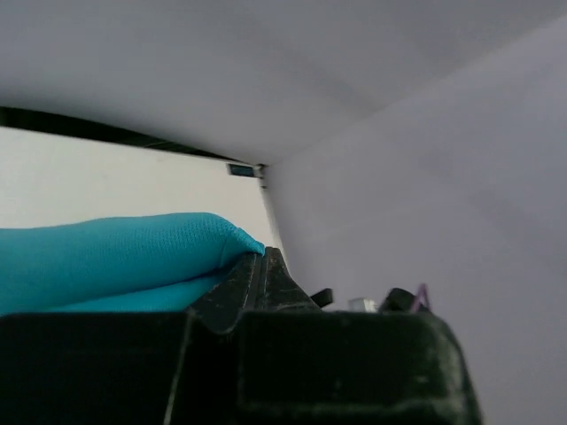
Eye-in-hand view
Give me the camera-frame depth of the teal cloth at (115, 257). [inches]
5.8 inches.
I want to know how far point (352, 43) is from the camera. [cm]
59.3 centimetres.
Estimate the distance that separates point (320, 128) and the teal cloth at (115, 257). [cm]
78.8 centimetres.
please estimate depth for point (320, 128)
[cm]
87.8 centimetres.
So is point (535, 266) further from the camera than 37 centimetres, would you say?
Yes.
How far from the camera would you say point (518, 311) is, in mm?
688 millimetres.
